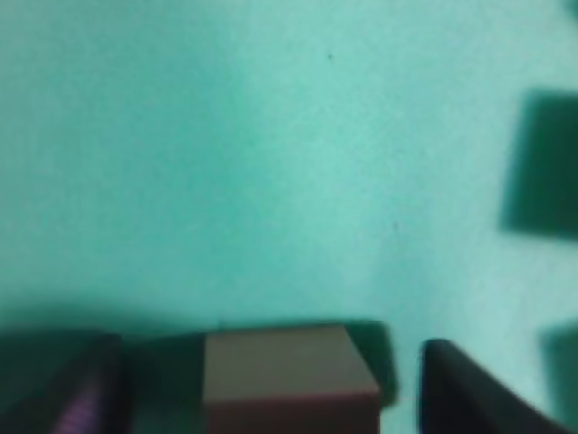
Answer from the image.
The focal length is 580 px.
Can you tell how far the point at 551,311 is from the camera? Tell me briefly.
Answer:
13.6cm or so.
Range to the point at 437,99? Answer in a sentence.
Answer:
The depth is 12.4cm.
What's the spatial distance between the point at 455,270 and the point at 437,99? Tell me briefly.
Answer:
Best guess: 3.8cm.
